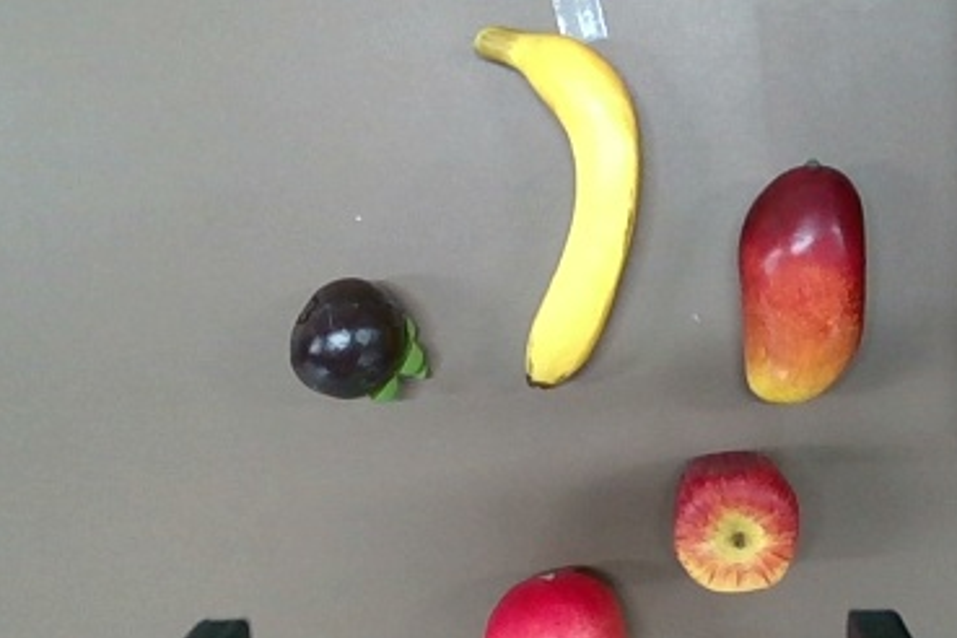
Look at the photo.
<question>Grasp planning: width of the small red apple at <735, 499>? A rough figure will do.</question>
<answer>6 cm</answer>
